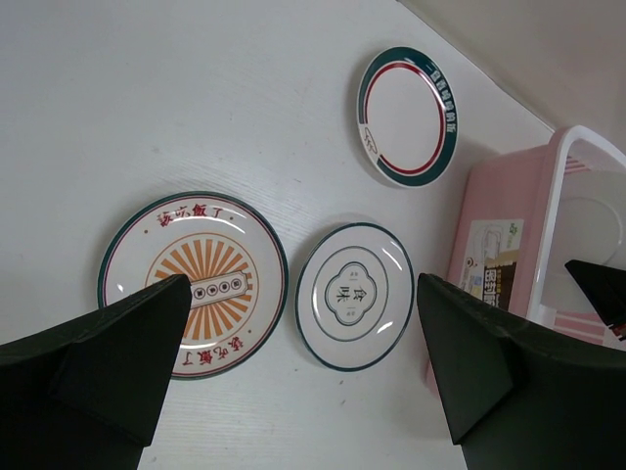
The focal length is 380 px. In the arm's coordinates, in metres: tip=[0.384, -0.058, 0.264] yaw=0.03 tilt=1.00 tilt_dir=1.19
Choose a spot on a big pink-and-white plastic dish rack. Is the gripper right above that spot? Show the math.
Big pink-and-white plastic dish rack: at (514, 188)
Spot straight below the gripper: (172, 256)
Gap right in the image ≈ 0.405 m
Gap up in the image ≈ 0.078 m
Image right, in the arm's axes = (cos(yaw), sin(yaw)) = (cos(0.03), sin(0.03)) = (1.000, 0.030)
Image up, in the arm's axes = (-sin(yaw), cos(yaw)) = (-0.030, 1.000)
Move = gap right · image right + gap up · image up = 0.405 · (1.000, 0.030) + 0.078 · (-0.030, 1.000) = (0.403, 0.090) m
Target = tip + move = (0.384, -0.058) + (0.403, 0.090) = (0.787, 0.032) m
Length of the move = √(0.403² + 0.090²) = 0.413 m
Lined up (within 0.02 m)? 0.413 ≥ 0.02, so no
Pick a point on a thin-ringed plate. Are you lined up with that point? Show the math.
Thin-ringed plate: at (202, 235)
Spot straight below the gripper: (172, 256)
Gap right in the image ≈ 0.029 m
Gap up in the image ≈ 0.020 m
Image right, in the arm's axes = (cos(yaw), sin(yaw)) = (cos(0.03), sin(0.03)) = (1.000, 0.030)
Image up, in the arm's axes = (-sin(yaw), cos(yaw)) = (-0.030, 1.000)
Move = gap right · image right + gap up · image up = 0.029 · (1.000, 0.030) + 0.020 · (-0.030, 1.000) = (0.028, 0.021) m
Target = tip + move = (0.384, -0.058) + (0.028, 0.021) = (0.412, -0.037) m
Length of the move = √(0.028² + 0.021²) = 0.035 m
Lined up (within 0.02 m)? 0.035 ≥ 0.02, so no
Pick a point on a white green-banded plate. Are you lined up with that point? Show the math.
White green-banded plate: at (355, 294)
Spot straight below the gripper: (172, 256)
Gap right in the image ≈ 0.216 m
Gap up in the image ≈ -0.054 m
Image right, in the arm's axes = (cos(yaw), sin(yaw)) = (cos(0.03), sin(0.03)) = (1.000, 0.030)
Image up, in the arm's axes = (-sin(yaw), cos(yaw)) = (-0.030, 1.000)
Move = gap right · image right + gap up · image up = 0.216 · (1.000, 0.030) + (-0.054) · (-0.030, 1.000) = (0.218, -0.048) m
Target = tip + move = (0.384, -0.058) + (0.218, -0.048) = (0.602, -0.106) m
Length of the move = √(0.218² + (-0.048)²) = 0.223 m
Lined up (within 0.02 m)? 0.223 ≥ 0.02, so no
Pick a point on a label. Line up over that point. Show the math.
Label: at (492, 249)
Spot straight below the gripper: (172, 256)
Gap right in the image ≈ 0.384 m
Gap up in the image ≈ -0.001 m
Image right, in the arm's axes = (cos(yaw), sin(yaw)) = (cos(0.03), sin(0.03)) = (1.000, 0.030)
Image up, in the arm's axes = (-sin(yaw), cos(yaw)) = (-0.030, 1.000)
Move = gap right · image right + gap up · image up = 0.384 · (1.000, 0.030) + (-0.001) · (-0.030, 1.000) = (0.384, 0.011) m
Target = tip + move = (0.384, -0.058) + (0.384, 0.011) = (0.768, -0.047) m
Length of the move = √(0.384² + 0.011²) = 0.384 m
Lined up already (within 0.02 m)? 0.384 ≥ 0.02, so no
